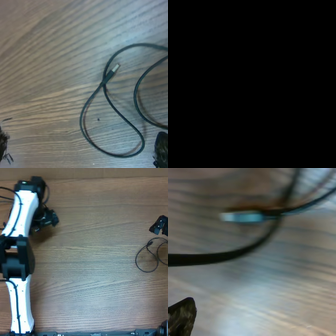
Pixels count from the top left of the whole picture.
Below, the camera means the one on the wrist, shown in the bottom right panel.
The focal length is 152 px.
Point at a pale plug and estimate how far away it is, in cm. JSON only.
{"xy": [244, 216], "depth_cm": 11.6}
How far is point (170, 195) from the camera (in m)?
0.115
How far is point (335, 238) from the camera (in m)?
0.125
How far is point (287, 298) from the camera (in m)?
0.161
